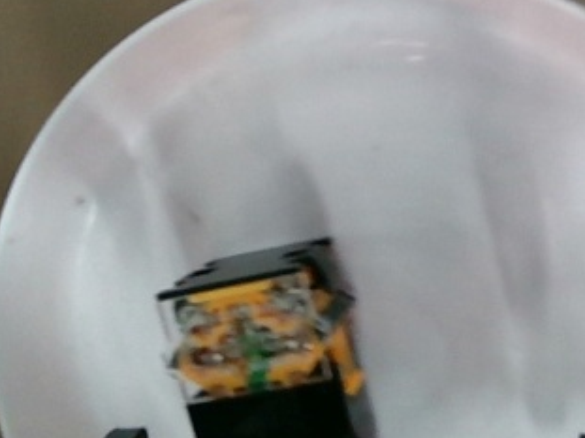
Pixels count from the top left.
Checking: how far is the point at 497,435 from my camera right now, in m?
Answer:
0.172m
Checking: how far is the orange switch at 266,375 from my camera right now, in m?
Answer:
0.158m
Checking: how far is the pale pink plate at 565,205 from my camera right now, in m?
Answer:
0.153m
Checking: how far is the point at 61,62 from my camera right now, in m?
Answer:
0.183m
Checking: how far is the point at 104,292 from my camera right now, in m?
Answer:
0.189m
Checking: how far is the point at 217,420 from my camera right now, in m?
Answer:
0.161m
